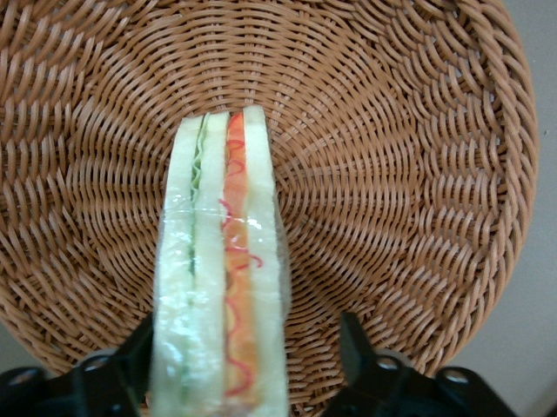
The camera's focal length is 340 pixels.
Prompt: how far apart the basket at 418,174 and the surface at 503,130
In centimeters, please. No need to be exact.
Response: 5 cm.

Prompt: how far apart the sandwich at 222,261 and the surface at 314,306
In centimeters, please. No need to be exact.
Response: 11 cm.

Prompt: how far apart the surface at 244,284 and the surface at 130,174
In centimeters, please. No need to be exact.
Response: 12 cm.

Prompt: how far apart the surface at 98,152 and the surface at 219,168
In centimeters, please. No need to be exact.
Response: 10 cm.

